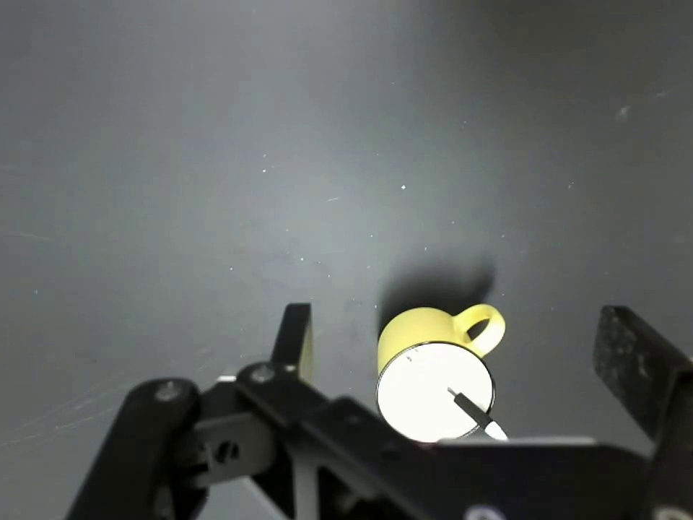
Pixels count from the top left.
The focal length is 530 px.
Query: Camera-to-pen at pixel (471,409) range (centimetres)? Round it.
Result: The pen at pixel (471,409) is at a depth of 43 centimetres.
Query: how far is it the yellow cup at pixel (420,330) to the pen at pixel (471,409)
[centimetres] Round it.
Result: The straight-line distance between the yellow cup at pixel (420,330) and the pen at pixel (471,409) is 8 centimetres.
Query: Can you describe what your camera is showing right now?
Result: I see a yellow mug with a white interior and a dark rim on a grey surface, with a black and white pen-like object at its opening and my black gripper in the foreground.
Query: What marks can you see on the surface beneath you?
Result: It has small white specks and some faint scratches.
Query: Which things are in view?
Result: I can see a yellow mug, a black and white pen-like object, a grey surface and parts of my black gripper.
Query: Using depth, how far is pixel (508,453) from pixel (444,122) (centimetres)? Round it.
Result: The real-world distance between pixel (508,453) and pixel (444,122) is approximately 39 centimetres.
